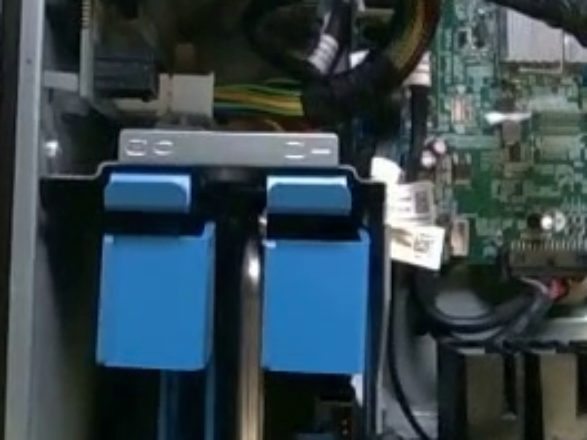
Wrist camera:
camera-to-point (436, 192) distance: 319 millimetres
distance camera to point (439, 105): 319 millimetres
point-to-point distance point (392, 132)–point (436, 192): 57 millimetres
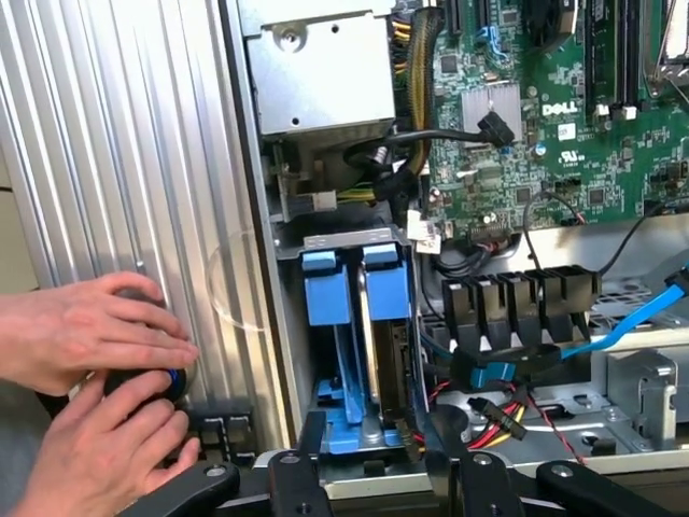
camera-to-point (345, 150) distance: 285 millimetres
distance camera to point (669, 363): 224 millimetres
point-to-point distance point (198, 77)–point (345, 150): 168 millimetres
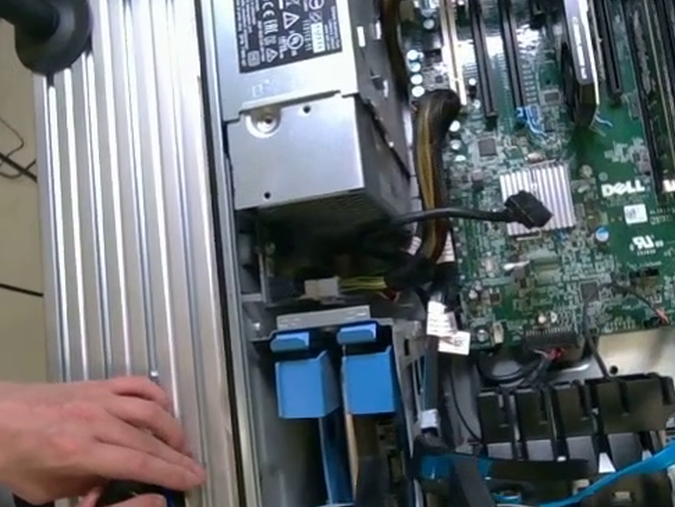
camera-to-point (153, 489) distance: 410 millimetres
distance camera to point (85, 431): 382 millimetres
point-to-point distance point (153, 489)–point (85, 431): 70 millimetres
